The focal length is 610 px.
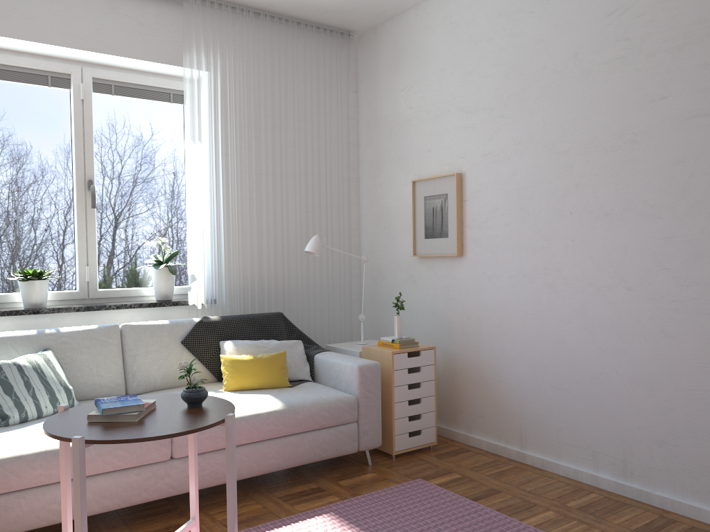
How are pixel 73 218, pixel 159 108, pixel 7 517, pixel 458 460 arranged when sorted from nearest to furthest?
pixel 7 517 < pixel 458 460 < pixel 73 218 < pixel 159 108

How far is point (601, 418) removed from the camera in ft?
10.3

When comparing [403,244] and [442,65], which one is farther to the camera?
[403,244]

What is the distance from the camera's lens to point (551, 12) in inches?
130

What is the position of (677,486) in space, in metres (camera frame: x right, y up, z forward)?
(1.49, -0.97, 2.83)

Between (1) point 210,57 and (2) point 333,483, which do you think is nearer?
(2) point 333,483

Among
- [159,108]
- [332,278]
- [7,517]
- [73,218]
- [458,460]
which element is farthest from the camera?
[332,278]

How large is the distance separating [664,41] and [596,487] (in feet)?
7.19

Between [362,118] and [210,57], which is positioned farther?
[362,118]

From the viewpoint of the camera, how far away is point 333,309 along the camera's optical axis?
4.58 m

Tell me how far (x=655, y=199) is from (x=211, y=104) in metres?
2.70

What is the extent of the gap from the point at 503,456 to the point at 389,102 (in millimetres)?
2547

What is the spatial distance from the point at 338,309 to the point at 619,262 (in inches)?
84.7

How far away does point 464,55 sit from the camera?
3839 mm

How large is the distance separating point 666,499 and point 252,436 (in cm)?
198

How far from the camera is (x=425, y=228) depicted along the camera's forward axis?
412 cm

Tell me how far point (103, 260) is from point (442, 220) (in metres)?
2.20

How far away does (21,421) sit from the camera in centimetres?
278

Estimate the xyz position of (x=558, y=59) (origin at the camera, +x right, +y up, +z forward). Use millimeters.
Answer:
(1086, 1162, 3280)

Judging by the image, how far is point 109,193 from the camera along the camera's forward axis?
3971 millimetres

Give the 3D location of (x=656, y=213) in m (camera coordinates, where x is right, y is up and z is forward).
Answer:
(1.41, 0.30, 2.87)

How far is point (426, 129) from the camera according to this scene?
163 inches

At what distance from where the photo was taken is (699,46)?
2690mm
